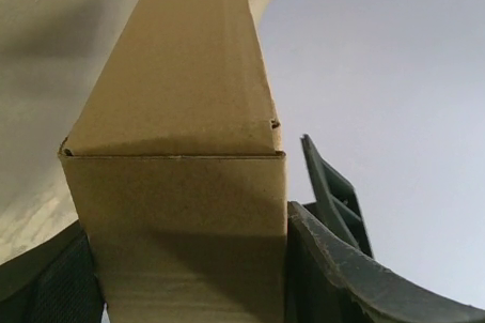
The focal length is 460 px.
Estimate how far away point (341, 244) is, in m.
0.110
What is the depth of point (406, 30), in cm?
74.1
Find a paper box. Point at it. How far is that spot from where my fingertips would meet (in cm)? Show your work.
Where the fingertips would meet: pixel (200, 202), depth ≈ 14.8 cm
Paper box: pixel (172, 155), depth ≈ 10.1 cm
Ahead = object depth - fingertip depth = 10.1 - 14.8 = -4.7 cm
Right of the fingertips ≈ -0.4 cm
Down from the fingertips ≈ -1.8 cm
Distance = sqrt(ahead^2 + right^2 + down^2) = sqrt((-4.7)^2 + (-0.4)^2 + (-1.8)^2) = 5.0 cm
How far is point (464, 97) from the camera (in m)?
0.721
